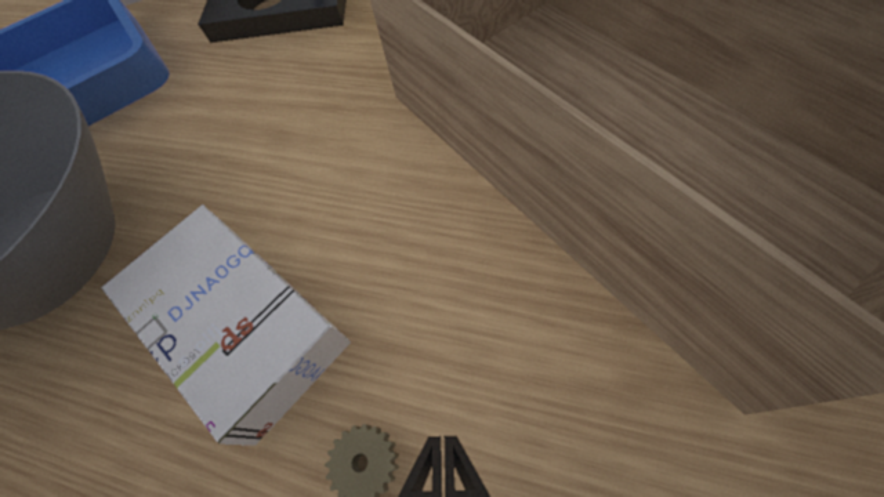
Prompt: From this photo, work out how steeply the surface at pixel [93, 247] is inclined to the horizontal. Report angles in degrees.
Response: 58

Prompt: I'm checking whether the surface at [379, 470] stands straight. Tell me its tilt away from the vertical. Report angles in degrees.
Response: 90

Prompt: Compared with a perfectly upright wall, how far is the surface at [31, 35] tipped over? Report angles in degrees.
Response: 0

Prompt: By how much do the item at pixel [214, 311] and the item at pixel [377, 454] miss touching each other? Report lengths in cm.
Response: 2.9

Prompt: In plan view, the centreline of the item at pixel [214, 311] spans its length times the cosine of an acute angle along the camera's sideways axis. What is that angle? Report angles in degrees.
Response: 41

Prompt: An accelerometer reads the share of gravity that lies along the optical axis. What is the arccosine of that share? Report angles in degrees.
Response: 28

